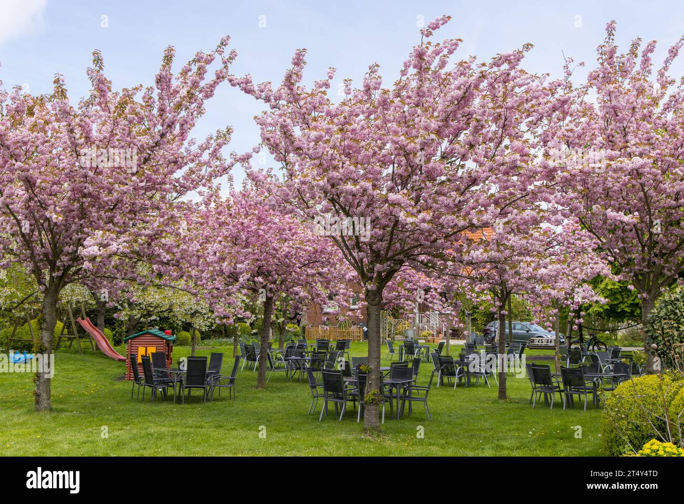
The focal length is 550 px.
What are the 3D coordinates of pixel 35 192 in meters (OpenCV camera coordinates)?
(-5.60, -1.09, 10.12)

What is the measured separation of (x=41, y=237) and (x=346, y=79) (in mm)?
6539

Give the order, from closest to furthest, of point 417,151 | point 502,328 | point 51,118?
point 417,151 < point 51,118 < point 502,328

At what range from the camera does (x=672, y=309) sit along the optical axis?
9312mm

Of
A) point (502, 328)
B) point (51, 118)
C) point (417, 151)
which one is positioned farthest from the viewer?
point (502, 328)

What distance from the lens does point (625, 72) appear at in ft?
34.8

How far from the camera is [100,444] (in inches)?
318

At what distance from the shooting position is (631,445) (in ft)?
21.1

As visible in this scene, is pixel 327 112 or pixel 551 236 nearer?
pixel 327 112

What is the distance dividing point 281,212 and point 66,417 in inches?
219

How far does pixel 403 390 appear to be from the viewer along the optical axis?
38.4 ft

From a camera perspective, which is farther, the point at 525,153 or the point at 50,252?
the point at 50,252

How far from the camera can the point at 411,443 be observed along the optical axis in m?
8.61

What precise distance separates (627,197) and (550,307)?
3.62 m

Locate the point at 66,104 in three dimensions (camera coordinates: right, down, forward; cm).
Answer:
(-480, -256, 964)

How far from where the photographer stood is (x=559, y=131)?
9.56 metres

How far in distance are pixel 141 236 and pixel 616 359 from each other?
13.6 meters

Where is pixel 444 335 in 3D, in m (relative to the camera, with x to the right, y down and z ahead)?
(6.12, 4.98, 32.97)

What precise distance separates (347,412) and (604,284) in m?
13.7

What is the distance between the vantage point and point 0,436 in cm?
862

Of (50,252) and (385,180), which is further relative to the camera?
(50,252)

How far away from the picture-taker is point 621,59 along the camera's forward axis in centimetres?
1061

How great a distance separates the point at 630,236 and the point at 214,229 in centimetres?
972
